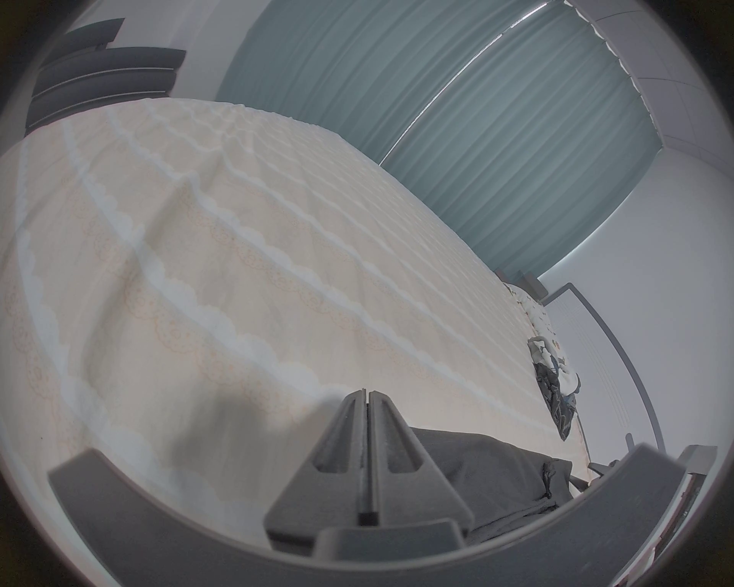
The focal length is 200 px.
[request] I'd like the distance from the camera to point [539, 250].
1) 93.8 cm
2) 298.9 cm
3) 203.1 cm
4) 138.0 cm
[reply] 4
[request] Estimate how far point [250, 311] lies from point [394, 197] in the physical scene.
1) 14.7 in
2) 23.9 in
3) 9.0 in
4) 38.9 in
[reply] 2
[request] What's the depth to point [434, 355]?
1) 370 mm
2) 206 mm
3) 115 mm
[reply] 2
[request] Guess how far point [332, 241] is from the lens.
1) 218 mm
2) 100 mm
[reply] 1
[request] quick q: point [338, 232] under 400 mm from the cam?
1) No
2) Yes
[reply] 2
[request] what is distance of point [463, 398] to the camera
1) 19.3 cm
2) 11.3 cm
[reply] 1
